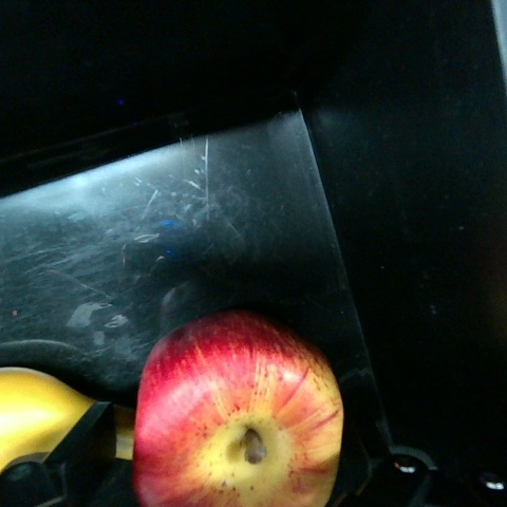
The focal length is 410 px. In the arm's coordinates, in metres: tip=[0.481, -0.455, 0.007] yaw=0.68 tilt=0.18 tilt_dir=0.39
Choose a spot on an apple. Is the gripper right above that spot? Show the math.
Apple: pixel (240, 419)
Spot straight below the gripper: (230, 412)
Gap right in the image ≈ -0.001 m
Gap up in the image ≈ 0.024 m
Image right, in the arm's axes = (cos(yaw), sin(yaw)) = (cos(0.68), sin(0.68)) = (0.778, 0.629)
Image up, in the arm's axes = (-sin(yaw), cos(yaw)) = (-0.629, 0.778)
Move = gap right × image right + gap up × image up = -0.001 × (0.778, 0.629) + 0.024 × (-0.629, 0.778) = (-0.016, 0.018) m
Goal = tip + move = (0.481, -0.455) + (-0.016, 0.018) = (0.465, -0.437) m
Length of the move = √((-0.016)² + 0.018²) = 0.024 m
Lined up (within 0.02 m)? 0.024 ≥ 0.02, so no
